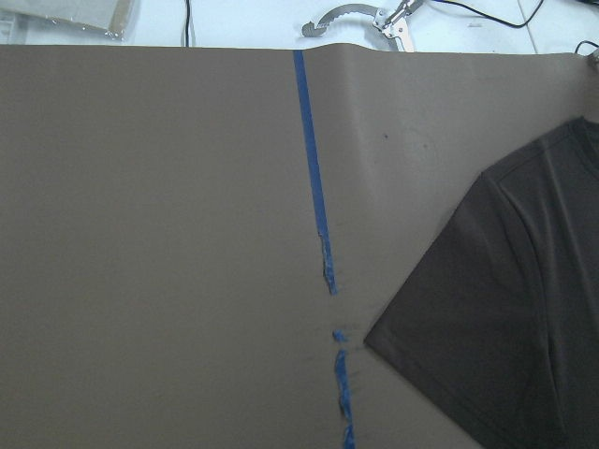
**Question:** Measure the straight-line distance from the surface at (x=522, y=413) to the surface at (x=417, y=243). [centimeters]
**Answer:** roughly 13.5 cm

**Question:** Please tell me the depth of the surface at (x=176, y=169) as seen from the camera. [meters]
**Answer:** roughly 0.333 m

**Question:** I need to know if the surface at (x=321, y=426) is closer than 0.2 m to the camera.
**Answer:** nope

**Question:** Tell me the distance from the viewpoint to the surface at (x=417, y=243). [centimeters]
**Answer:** roughly 33.5 cm

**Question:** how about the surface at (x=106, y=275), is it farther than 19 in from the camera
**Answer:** nope

